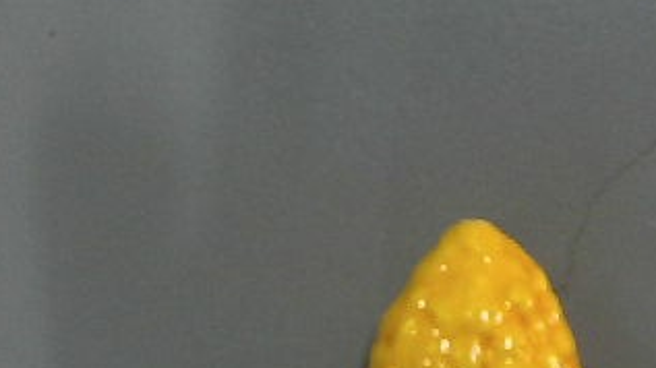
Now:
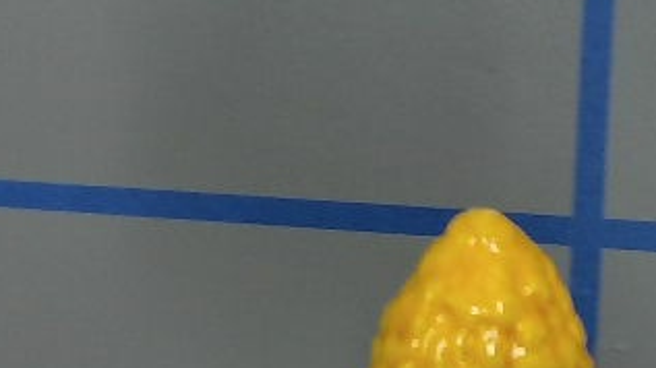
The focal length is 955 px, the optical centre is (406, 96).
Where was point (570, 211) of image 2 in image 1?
out of view
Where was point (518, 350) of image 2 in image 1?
moved
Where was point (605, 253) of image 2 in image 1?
out of view
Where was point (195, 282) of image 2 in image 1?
out of view
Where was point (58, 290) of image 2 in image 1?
out of view
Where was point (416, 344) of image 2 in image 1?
moved
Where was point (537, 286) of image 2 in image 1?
moved
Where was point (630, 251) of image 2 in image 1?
out of view
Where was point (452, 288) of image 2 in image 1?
moved
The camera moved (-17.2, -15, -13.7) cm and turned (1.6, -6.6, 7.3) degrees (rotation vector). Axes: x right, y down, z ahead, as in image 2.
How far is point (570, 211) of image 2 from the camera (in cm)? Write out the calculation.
Match in image 1: out of view, so can't triangulate
Depth: about 31.7 cm
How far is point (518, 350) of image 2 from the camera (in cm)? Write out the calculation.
Match in image 1: it moved, so can't triangulate
Depth: about 17.2 cm
